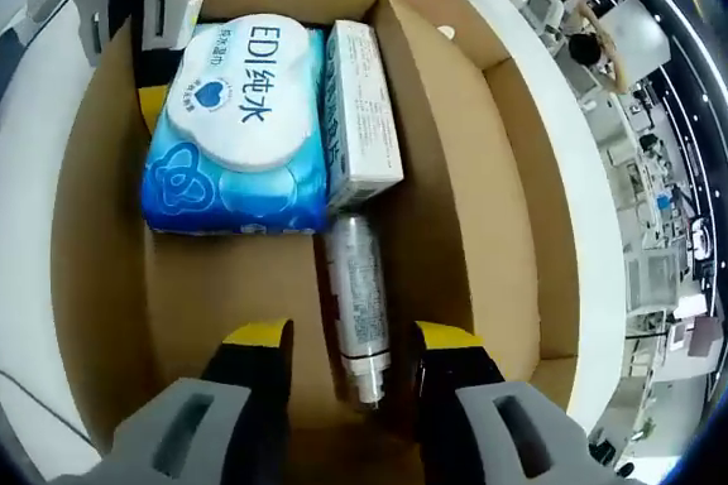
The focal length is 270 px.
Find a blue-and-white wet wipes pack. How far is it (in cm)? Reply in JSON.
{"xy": [242, 124], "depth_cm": 11.0}
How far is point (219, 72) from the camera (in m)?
0.113
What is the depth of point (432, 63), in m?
0.132
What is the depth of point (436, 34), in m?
0.165
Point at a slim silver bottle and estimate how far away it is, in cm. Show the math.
Location: (360, 288)
Edge pixels: (338, 313), (386, 307)
Size in the image = √((386 − 338)² + (313 − 307)²) = 48 px
Real size ≈ 2.6 cm
Depth = focal length × real size ÷ size in the image = 270 × 2.6 ÷ 48 = 14.6 cm
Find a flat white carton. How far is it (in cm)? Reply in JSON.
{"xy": [362, 111], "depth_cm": 12.8}
